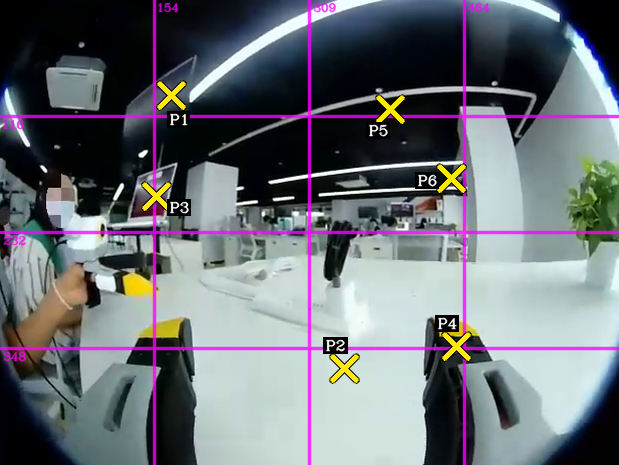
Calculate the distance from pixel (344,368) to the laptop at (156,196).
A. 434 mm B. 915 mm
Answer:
B.
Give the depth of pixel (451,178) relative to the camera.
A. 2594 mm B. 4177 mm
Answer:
B.
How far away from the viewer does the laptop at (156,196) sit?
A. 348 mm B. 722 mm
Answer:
B.
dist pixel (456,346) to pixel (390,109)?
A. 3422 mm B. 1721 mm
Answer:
A.
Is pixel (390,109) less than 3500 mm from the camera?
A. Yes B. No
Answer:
A.
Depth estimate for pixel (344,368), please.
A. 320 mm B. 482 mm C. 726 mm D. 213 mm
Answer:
D.
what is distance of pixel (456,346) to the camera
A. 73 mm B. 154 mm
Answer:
A.
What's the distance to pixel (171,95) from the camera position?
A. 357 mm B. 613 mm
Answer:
B.
